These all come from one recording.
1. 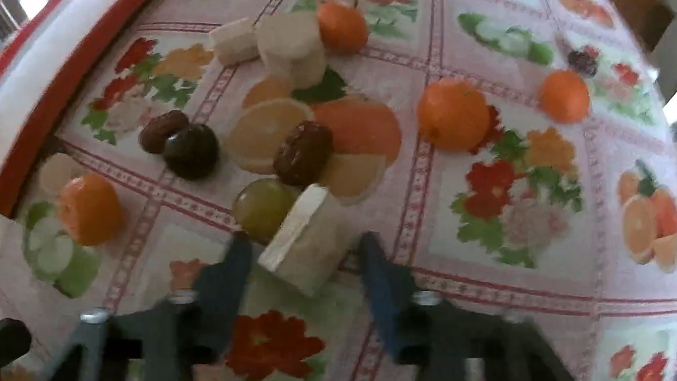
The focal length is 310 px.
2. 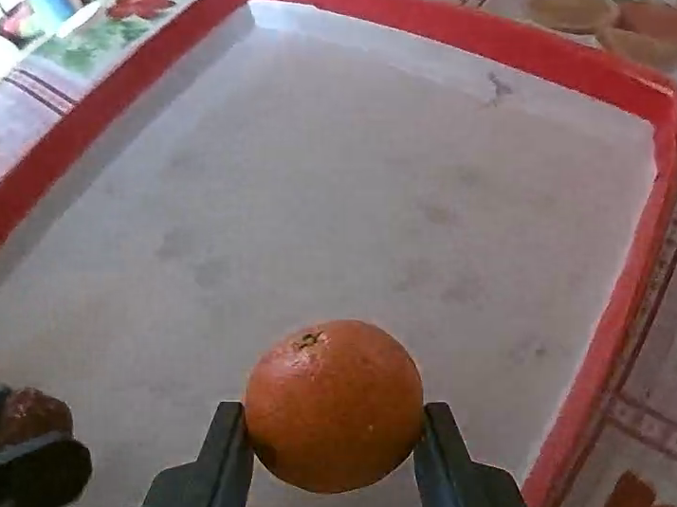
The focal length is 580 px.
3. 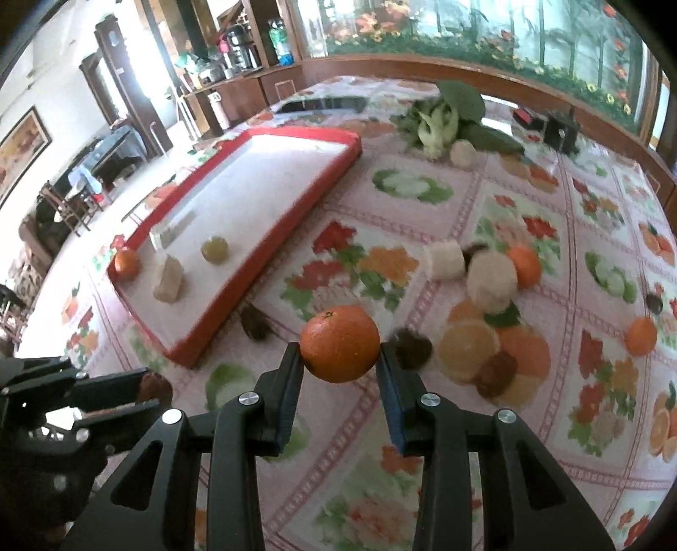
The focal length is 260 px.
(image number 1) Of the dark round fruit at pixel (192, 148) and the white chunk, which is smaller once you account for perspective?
The dark round fruit
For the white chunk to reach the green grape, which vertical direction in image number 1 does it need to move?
Down
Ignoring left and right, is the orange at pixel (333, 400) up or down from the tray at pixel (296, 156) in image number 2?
Down
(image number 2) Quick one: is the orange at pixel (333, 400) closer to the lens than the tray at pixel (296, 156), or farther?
Closer
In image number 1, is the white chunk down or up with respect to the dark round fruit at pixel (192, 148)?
Up
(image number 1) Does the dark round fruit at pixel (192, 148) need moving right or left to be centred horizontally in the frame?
Right
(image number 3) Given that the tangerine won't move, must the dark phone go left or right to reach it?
Right
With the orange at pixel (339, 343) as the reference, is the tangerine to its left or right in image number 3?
Right
